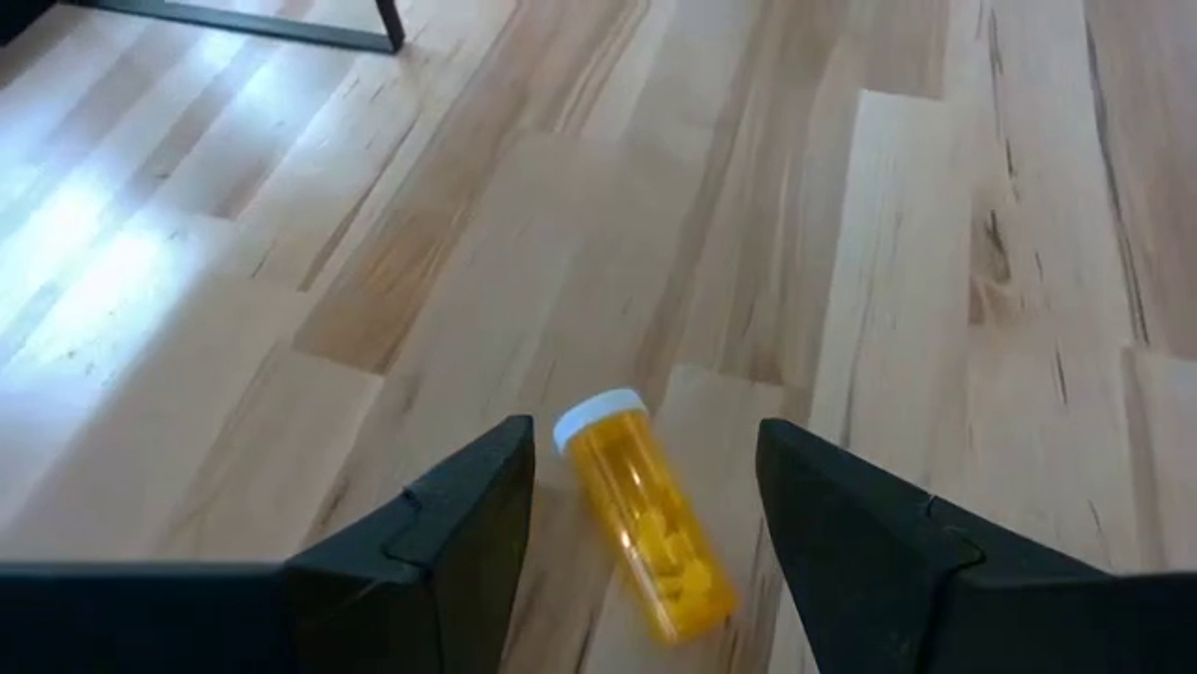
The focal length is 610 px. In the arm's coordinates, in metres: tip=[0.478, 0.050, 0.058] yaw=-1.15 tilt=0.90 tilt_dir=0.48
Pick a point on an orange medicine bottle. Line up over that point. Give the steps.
Orange medicine bottle: at (605, 439)
Where the gripper would land: (658, 525)
Gap right in the image ≈ -0.013 m
Gap up in the image ≈ 0.021 m
Image right, in the arm's axes = (cos(yaw), sin(yaw)) = (cos(-1.15), sin(-1.15)) = (0.408, -0.913)
Image up, in the arm's axes = (-sin(yaw), cos(yaw)) = (0.913, 0.408)
Move = gap right × image right + gap up × image up = -0.013 × (0.408, -0.913) + 0.021 × (0.913, 0.408) = (0.014, 0.020) m
New position = tip + move = (0.478, 0.050) + (0.014, 0.020) = (0.492, 0.070) m
Distance to move = √(0.014² + 0.020²) = 0.024 m
Lined up already (within 0.02 m)? 0.024 ≥ 0.02, so no
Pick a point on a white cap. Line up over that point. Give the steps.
White cap: at (618, 401)
Where the gripper would land: (658, 525)
Gap right in the image ≈ -0.009 m
Gap up in the image ≈ 0.030 m
Image right, in the arm's axes = (cos(yaw), sin(yaw)) = (cos(-1.15), sin(-1.15)) = (0.408, -0.913)
Image up, in the arm's axes = (-sin(yaw), cos(yaw)) = (0.913, 0.408)
Move = gap right × image right + gap up × image up = -0.009 × (0.408, -0.913) + 0.030 × (0.913, 0.408) = (0.024, 0.020) m
New position = tip + move = (0.478, 0.050) + (0.024, 0.020) = (0.502, 0.070) m
Distance to move = √(0.024² + 0.020²) = 0.031 m
Lined up already (within 0.02 m)? 0.031 ≥ 0.02, so no
